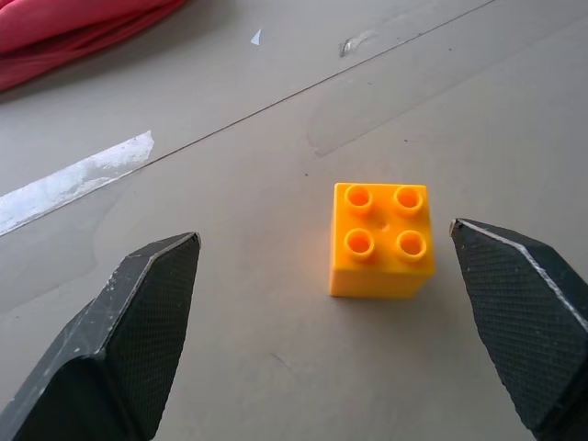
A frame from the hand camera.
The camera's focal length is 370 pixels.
Set the gripper width for the yellow studded plastic cube at (381, 239): how wide is it, in centimeters? Return JSON.

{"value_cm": 3}

